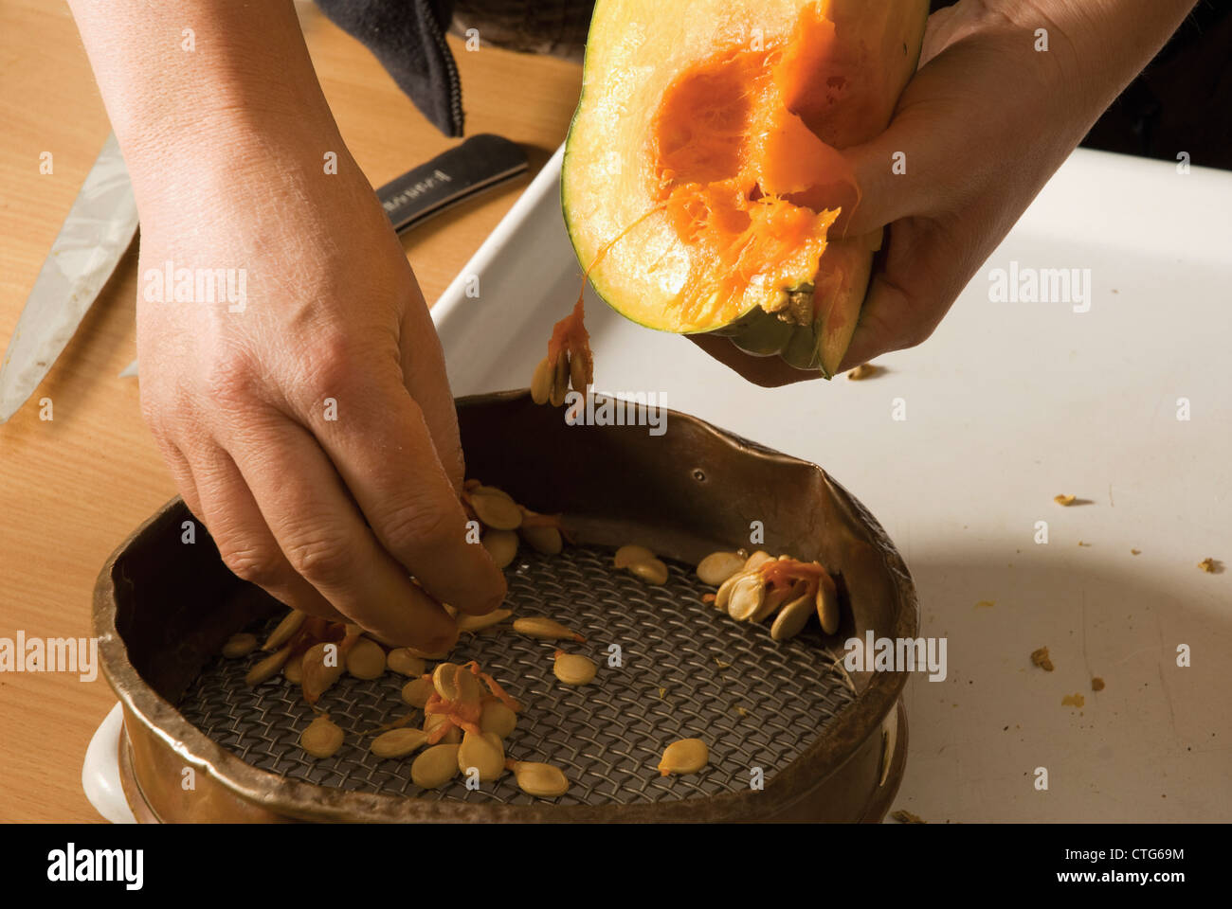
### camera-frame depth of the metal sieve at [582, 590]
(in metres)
Approximately 0.624 m.

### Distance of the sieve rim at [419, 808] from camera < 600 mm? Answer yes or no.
yes

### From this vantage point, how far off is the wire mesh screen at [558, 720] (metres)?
Its depth is about 0.572 m.

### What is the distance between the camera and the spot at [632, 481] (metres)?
It's roughly 0.642 m from the lens.

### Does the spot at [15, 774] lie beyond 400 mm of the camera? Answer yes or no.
yes

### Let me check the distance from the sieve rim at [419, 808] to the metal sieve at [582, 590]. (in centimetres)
That's roughly 16.3 cm.

